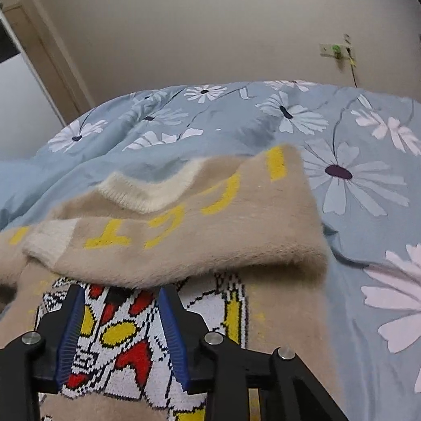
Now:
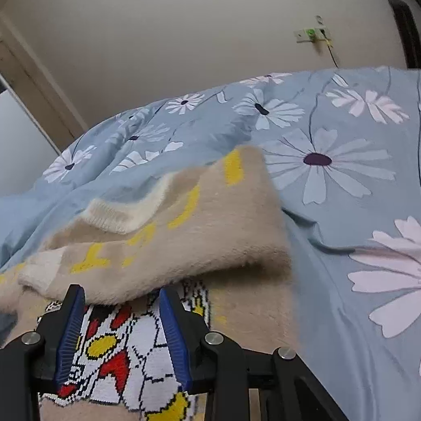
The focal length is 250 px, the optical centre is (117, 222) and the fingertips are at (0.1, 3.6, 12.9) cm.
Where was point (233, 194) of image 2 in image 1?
[278, 189]
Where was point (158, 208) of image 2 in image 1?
[185, 192]
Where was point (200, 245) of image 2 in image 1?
[244, 236]
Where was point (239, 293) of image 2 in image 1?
[277, 291]
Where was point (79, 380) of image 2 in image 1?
[91, 370]
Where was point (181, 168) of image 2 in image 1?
[212, 154]
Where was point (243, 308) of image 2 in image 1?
[282, 307]
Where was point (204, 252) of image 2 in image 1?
[250, 244]
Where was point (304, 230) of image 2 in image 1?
[326, 238]
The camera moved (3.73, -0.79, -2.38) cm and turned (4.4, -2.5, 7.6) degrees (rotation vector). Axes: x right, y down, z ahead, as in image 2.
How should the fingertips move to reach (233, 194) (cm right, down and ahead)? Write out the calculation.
In image 1: (278, 189)
Lens distortion: too large to triangulate
Depth by eye ~ 19.6 cm
Right of the camera ~ 10.0 cm
Down from the camera ~ -2.4 cm
From the fingertips = (right, down, depth) - fingertips = (10.0, -2.4, 19.6) - (0.1, 3.6, 12.9) = (9.9, -6.0, 6.7) cm
If I closed now, would that point be between the fingertips? no
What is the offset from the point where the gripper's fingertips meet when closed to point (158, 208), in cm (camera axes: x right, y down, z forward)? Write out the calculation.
In image 1: (185, 192)
Lens distortion: small
Corrected for the turn = (185, 192) rotated by (-4.4, 2.5, -7.6) degrees = (193, 202)
Parallax in x = 193 - 158 = 35 px
Pixels from centre = 193 - 117 = 76 px
Depth = (focal length * move right - pixels from centre * move ahead) / parallax = (250 * 3.73 - 76 * (-2.38)) / 35 = (932.5 - (-180.88)) / 35 = 1113.38 / 35 = 31.8 cm
Right of the camera ~ 5.3 cm
Down from the camera ~ -1.9 cm
From the fingertips = (right, down, depth) - fingertips = (5.3, -1.9, 31.8) - (0.1, 3.6, 12.9) = (5.2, -5.5, 18.9) cm
If I closed now, would that point be between the fingertips? no
